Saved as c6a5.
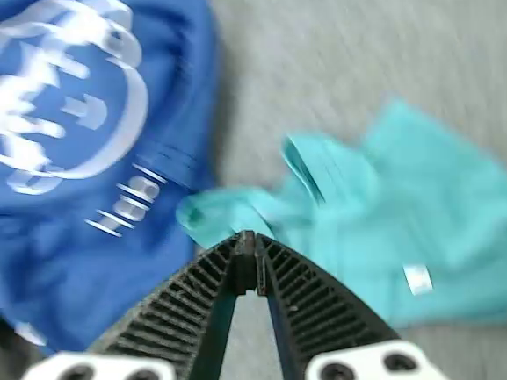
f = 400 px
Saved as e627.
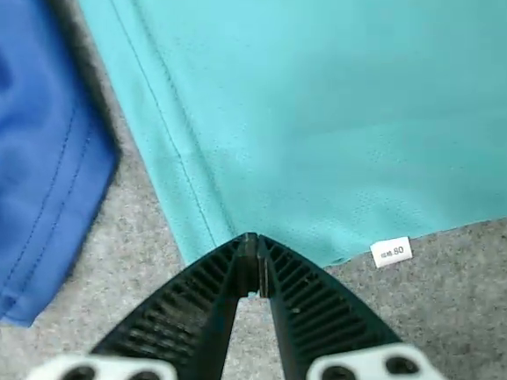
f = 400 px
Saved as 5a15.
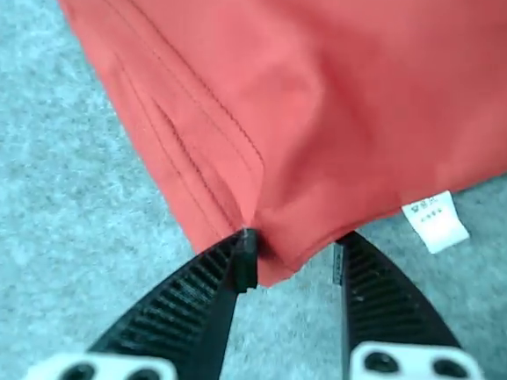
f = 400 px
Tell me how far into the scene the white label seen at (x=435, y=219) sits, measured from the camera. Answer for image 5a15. 0.140 metres.
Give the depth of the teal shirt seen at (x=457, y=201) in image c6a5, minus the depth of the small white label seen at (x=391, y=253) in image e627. 0.122 metres.
